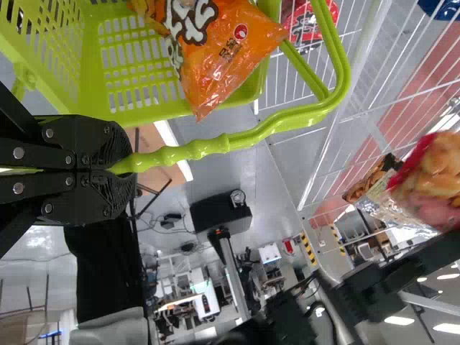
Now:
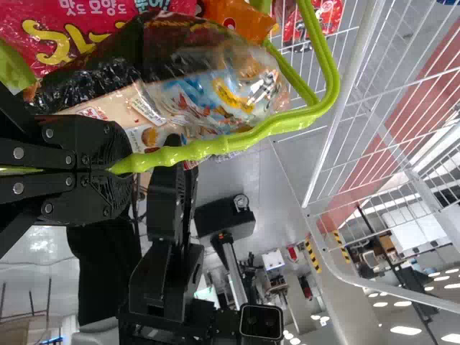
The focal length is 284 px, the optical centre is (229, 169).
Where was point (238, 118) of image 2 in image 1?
moved
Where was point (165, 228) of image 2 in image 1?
moved
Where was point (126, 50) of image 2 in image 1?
moved
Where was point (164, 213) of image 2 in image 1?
moved
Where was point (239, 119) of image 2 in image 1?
moved
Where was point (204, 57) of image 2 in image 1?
moved
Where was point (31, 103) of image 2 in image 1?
hidden
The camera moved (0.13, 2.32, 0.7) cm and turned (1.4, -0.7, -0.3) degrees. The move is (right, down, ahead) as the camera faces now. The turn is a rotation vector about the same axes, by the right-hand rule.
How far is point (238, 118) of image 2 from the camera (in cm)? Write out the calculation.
In image 1: it moved, so can't triangulate
Depth ≈ 19.5 cm
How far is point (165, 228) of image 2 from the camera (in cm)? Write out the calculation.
In image 1: it moved, so can't triangulate
Depth ≈ 23.4 cm
